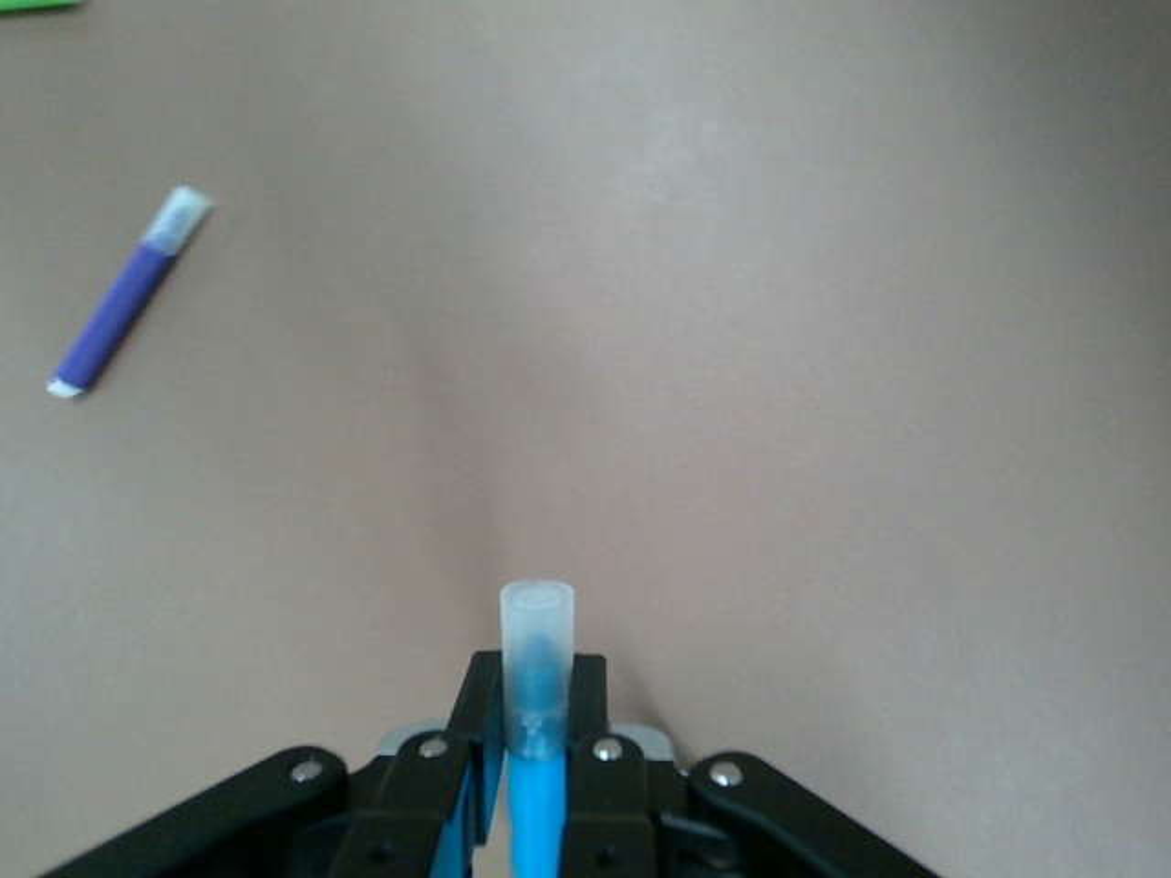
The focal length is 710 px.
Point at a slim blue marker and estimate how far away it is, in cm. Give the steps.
Location: (185, 209)
Edges: (62, 395), (196, 192)
Size in pixels = √((196 - 62)² + (395 - 192)²) = 243 px
True size ≈ 13.3 cm
Depth = focal length × true size / size in pixels = 710 × 13.3 / 243 = 38.9 cm
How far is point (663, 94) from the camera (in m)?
0.333
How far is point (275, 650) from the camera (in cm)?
36.2
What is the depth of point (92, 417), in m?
0.389
